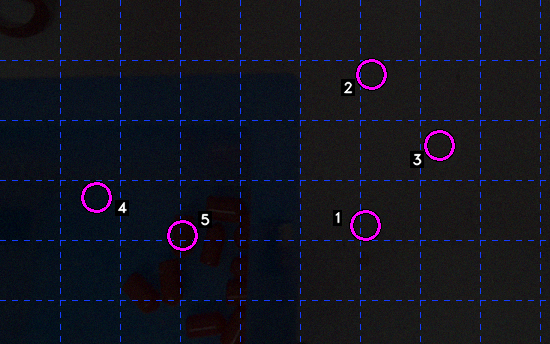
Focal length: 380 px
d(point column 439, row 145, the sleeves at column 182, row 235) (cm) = 15.4
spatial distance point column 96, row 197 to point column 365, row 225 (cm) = 15.1
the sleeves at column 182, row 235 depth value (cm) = 20.3
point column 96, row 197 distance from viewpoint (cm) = 21.3
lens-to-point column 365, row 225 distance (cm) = 21.9
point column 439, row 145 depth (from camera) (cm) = 22.6
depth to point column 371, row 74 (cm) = 23.6
